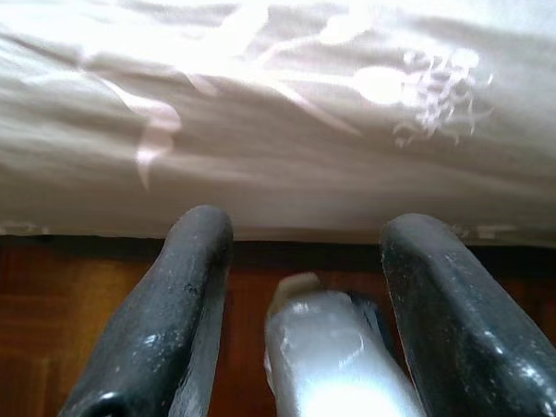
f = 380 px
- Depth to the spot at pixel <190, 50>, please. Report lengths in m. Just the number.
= 0.21
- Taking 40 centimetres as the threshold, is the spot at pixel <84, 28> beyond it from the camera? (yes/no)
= No.
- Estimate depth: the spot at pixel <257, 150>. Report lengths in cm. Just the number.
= 21
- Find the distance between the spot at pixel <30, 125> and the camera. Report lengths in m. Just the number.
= 0.21
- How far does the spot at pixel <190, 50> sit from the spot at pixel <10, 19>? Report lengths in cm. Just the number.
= 11
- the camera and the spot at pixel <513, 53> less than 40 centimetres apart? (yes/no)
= Yes.
